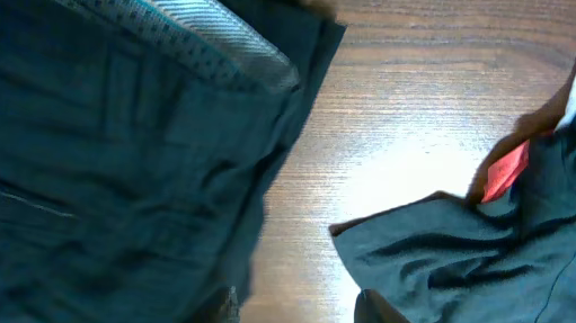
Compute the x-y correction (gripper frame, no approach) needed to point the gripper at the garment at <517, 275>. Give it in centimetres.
In the end effector's frame, pointing the fingers straight at the garment at <517, 275> calls for a shift of 14.6 centimetres right and 9.1 centimetres down.
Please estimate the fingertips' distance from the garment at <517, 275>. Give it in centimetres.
From the end effector fingertips to the garment at <517, 275> it is 21.0 centimetres.
